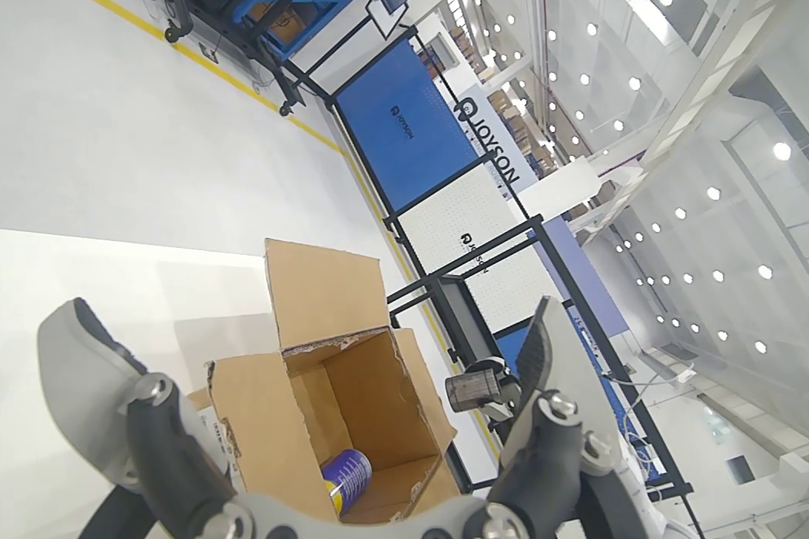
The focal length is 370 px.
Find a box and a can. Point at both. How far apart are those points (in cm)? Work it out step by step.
Box: at (346, 379), depth ≈ 67.4 cm
Can: at (346, 474), depth ≈ 51.5 cm
Gap in the image plane ≈ 9.5 cm
Depth gap = 67.4 - 51.5 = 15.9 cm
Straight-line distance = sqrt(gap in the image plane^2 + depth gap^2) = sqrt(9.5^2 + 15.9^2) = 18.5 cm
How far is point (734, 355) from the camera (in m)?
4.898
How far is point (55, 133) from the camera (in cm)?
116.7
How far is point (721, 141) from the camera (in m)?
3.779
